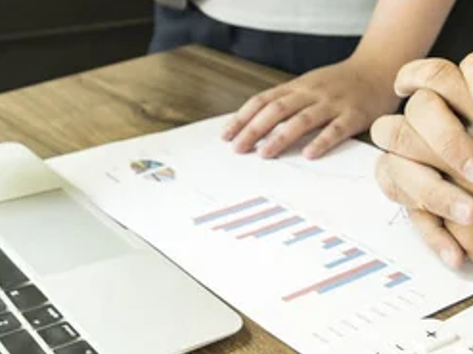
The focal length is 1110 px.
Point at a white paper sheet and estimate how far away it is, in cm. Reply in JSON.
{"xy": [276, 230], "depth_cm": 68.3}
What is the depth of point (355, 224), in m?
0.689
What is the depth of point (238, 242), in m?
0.669
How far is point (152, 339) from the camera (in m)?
0.570
